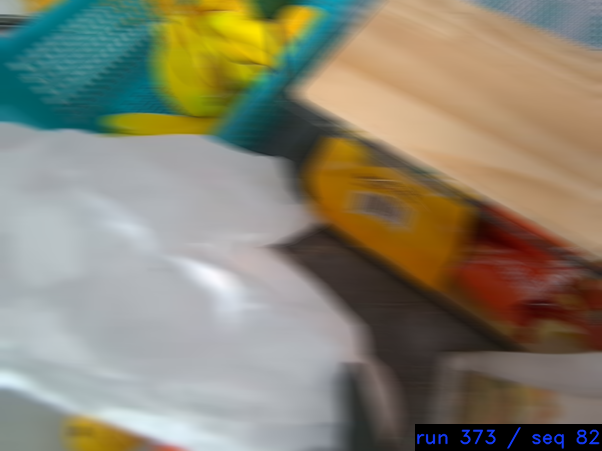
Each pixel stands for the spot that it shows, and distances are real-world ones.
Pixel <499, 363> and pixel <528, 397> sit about 0.05 metres from each other.
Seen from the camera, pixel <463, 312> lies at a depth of 0.30 metres.
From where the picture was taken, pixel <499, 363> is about 0.20 metres away.
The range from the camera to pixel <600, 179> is 0.17 metres.
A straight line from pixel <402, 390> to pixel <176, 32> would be 0.44 metres long.
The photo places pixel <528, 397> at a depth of 0.16 metres.
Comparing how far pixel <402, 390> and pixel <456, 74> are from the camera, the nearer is pixel <456, 74>.
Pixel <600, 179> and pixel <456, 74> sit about 0.10 metres from each other.
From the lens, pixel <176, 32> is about 0.41 metres away.
